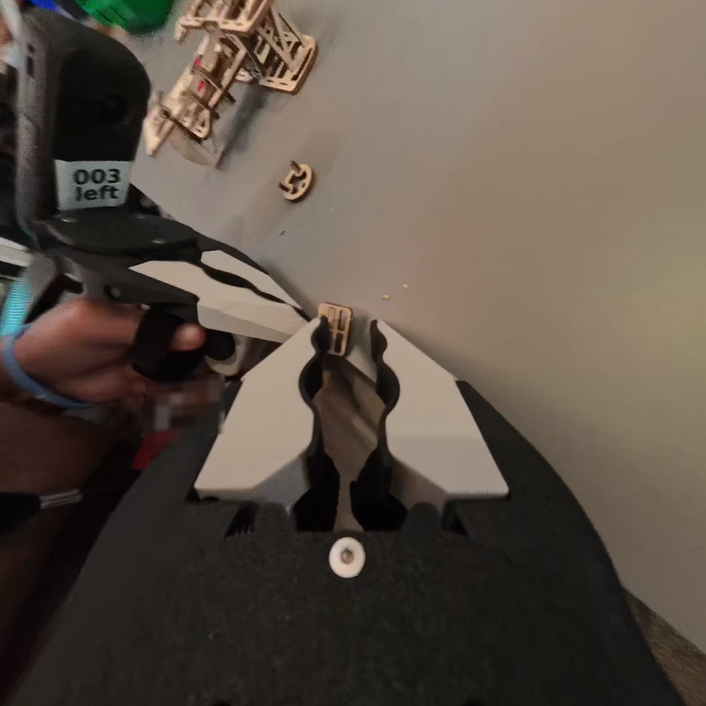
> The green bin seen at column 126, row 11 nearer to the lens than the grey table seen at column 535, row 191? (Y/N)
N
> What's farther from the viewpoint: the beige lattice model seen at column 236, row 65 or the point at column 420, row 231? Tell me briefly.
Farther: the beige lattice model seen at column 236, row 65
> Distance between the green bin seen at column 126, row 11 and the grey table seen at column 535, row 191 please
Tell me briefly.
24.5 in or so.
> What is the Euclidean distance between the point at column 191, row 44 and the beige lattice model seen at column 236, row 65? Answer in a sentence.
It comes to 8.5 in.
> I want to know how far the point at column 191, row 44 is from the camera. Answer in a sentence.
I'd say 13.9 in.
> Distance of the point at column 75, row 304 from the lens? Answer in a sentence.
I'd say 6.3 in.
